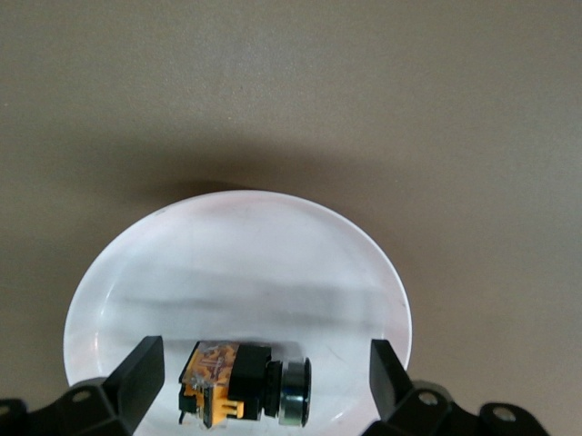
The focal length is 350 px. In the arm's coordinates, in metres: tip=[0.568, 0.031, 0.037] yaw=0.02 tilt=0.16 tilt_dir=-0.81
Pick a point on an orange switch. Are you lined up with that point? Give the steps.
Orange switch: pixel (238, 380)
Going straight down, the gripper lands at: (265, 306)
Gap right in the image ≈ -0.016 m
Gap up in the image ≈ -0.024 m
Image right, in the arm's axes = (cos(yaw), sin(yaw)) = (cos(0.02), sin(0.02)) = (1.000, 0.020)
Image up, in the arm's axes = (-sin(yaw), cos(yaw)) = (-0.020, 1.000)
Move = gap right × image right + gap up × image up = -0.016 × (1.000, 0.020) + (-0.024) × (-0.020, 1.000) = (-0.016, -0.024) m
Goal = tip + move = (0.568, 0.031) + (-0.016, -0.024) = (0.552, 0.007) m
Distance to move = √((-0.016)² + (-0.024)²) = 0.029 m
Lined up (within 0.02 m)? 0.029 ≥ 0.02, so no
